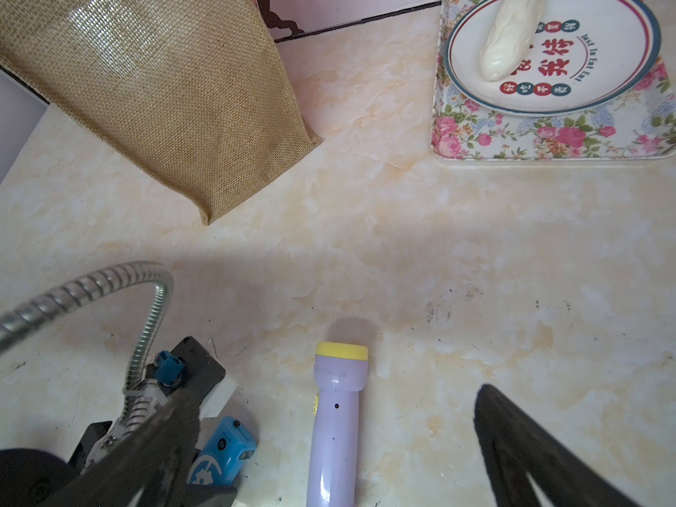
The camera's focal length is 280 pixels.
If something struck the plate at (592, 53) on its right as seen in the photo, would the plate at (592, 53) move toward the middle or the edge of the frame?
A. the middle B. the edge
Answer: A
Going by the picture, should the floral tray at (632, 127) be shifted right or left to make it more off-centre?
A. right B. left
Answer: A
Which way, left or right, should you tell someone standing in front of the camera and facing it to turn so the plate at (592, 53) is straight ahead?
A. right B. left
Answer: B
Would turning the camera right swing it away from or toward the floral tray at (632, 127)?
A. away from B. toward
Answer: B
